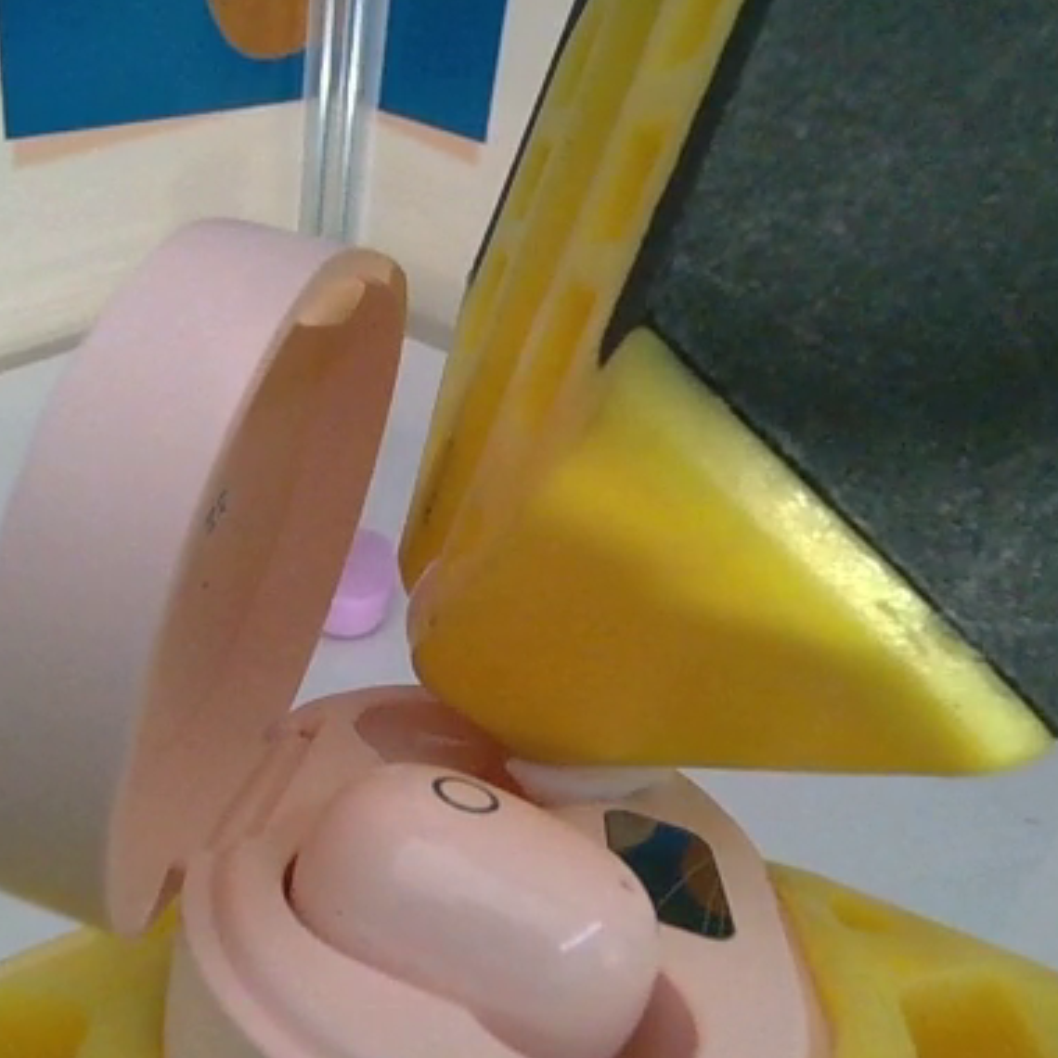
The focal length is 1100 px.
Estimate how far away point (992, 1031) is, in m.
0.068
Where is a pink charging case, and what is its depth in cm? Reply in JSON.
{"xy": [285, 1045], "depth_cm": 5.2}
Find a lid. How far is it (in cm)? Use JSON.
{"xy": [182, 519], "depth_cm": 4.6}
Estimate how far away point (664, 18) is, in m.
0.067
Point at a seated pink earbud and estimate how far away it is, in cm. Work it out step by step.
Location: (427, 872)
Edges: (323, 814), (646, 996)
Size in pixels = √((646 - 323)² + (996 - 814)²) = 371 px
True size ≈ 2.0 cm
Depth = focal length · true size / size in pixels = 1100 · 2.0 / 371 = 5.9 cm
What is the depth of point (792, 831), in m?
0.436
